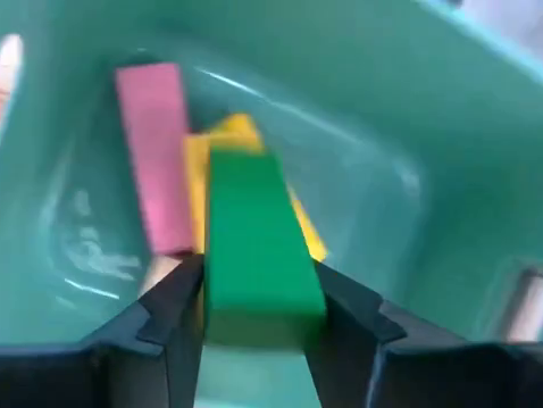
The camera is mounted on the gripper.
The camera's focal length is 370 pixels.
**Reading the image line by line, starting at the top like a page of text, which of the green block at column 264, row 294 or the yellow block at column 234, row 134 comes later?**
the green block

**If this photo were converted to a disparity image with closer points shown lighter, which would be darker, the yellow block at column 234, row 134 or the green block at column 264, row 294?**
the yellow block

